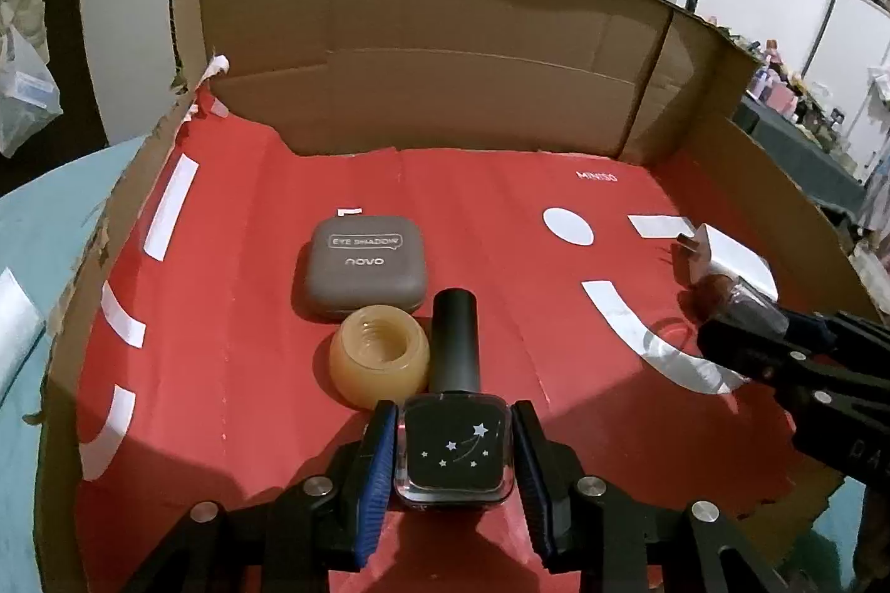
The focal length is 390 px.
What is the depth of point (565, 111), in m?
0.23
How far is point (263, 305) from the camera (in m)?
0.14
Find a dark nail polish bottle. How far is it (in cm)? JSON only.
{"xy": [453, 435], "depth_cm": 10.7}
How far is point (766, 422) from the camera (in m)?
0.15
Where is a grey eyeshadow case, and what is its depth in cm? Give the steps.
Pixel: (362, 260)
Edge pixels: (307, 269), (424, 260)
Span in the image = √((424 - 307)² + (269 - 260)²) = 117 px
True span ≈ 4.7 cm
Distance = focal length × true span / span in the image = 390 × 4.7 / 117 = 15.7 cm
